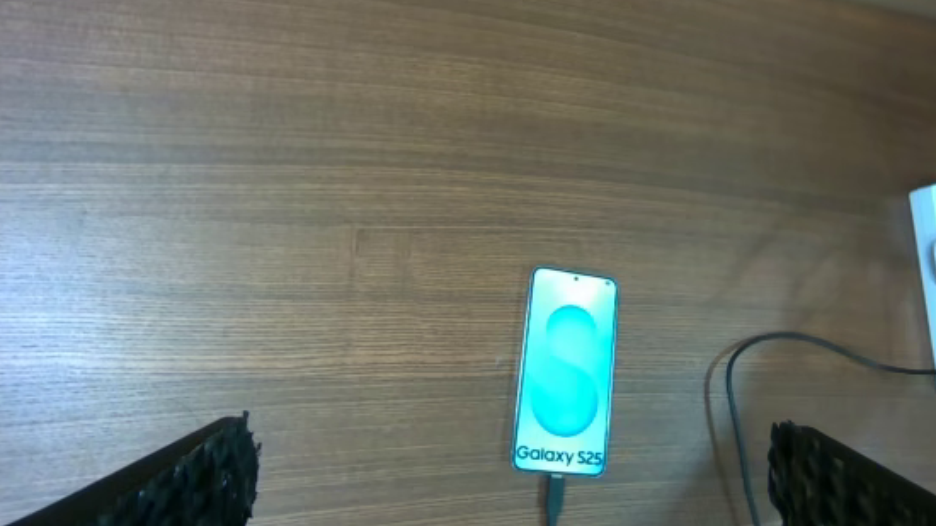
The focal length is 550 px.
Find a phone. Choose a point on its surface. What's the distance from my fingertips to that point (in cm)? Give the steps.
Where the fingertips would meet: at (517, 450), depth ~ 9.5 cm
Phone: at (569, 336), depth ~ 41.0 cm
Forward = object depth - fingertip depth = 41.0 - 9.5 = 31.5 cm
Right of the fingertips ~ 3.5 cm
Down from the fingertips ~ 2.6 cm
Straight-line distance = sqrt(forward**2 + right**2 + down**2) = sqrt(31.5**2 + 3.5**2 + 2.6**2) = 31.8 cm
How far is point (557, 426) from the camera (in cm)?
39.3
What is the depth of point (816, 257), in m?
0.503
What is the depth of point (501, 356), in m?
0.400
